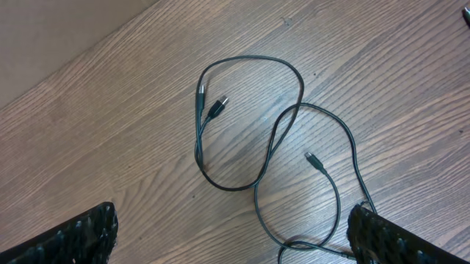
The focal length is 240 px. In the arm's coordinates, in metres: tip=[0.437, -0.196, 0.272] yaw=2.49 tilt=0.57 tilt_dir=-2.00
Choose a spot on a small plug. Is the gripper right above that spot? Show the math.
Small plug: pixel (217, 107)
Going straight down, the gripper lands at: (259, 171)
Error right in the image ≈ -0.065 m
Error up in the image ≈ 0.099 m
Image right, in the arm's axes = (cos(yaw), sin(yaw)) = (cos(2.49), sin(2.49)) = (-0.795, 0.606)
Image up, in the arm's axes = (-sin(yaw), cos(yaw)) = (-0.606, -0.795)
Move = error right × image right + error up × image up = -0.065 × (-0.795, 0.606) + 0.099 × (-0.606, -0.795) = (-0.008, -0.118) m
Goal = tip + move = (0.437, -0.196) + (-0.008, -0.118) = (0.429, -0.314) m
Distance to move = √((-0.008)² + (-0.118)²) = 0.118 m
Lined up (within 0.02 m)? 0.118 ≥ 0.02, so no
